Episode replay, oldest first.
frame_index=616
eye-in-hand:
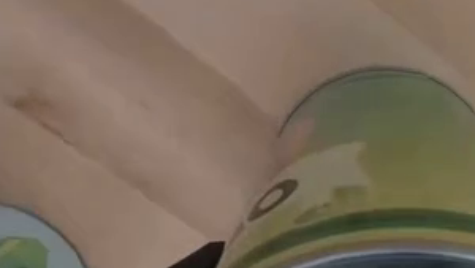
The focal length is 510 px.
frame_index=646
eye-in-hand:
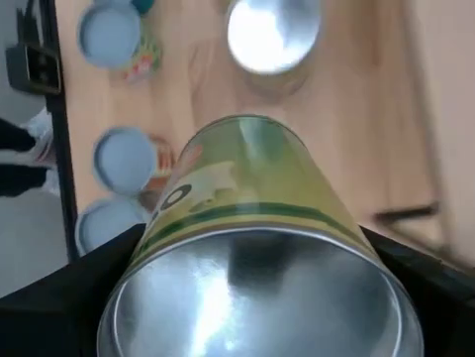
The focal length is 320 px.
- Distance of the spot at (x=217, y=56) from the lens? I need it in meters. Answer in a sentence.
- That's 0.332m.
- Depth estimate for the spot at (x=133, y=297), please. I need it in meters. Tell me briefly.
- About 0.072m from the camera.
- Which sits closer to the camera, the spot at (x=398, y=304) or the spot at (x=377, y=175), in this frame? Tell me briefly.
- Going with the spot at (x=398, y=304).
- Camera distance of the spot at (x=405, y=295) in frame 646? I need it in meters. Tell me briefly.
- Approximately 0.075m.
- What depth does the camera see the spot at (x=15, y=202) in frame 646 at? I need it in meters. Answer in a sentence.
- The spot at (x=15, y=202) in frame 646 sits about 1.267m away.
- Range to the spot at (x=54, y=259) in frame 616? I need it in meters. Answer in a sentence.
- It's about 0.183m away.
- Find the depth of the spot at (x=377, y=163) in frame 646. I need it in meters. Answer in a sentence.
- I'd estimate 0.315m.
